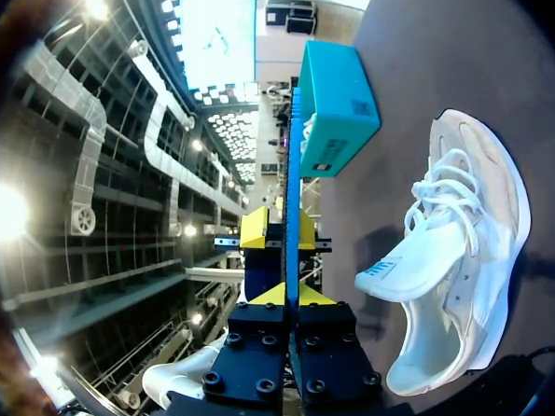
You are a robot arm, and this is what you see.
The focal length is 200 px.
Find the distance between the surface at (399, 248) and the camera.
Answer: 11.6 centimetres
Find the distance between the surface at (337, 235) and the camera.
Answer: 67.1 centimetres
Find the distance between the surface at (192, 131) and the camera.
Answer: 721.7 centimetres
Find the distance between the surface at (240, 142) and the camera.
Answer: 784.6 centimetres
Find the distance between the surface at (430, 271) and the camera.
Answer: 7.8 centimetres
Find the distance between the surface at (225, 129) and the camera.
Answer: 760.6 centimetres
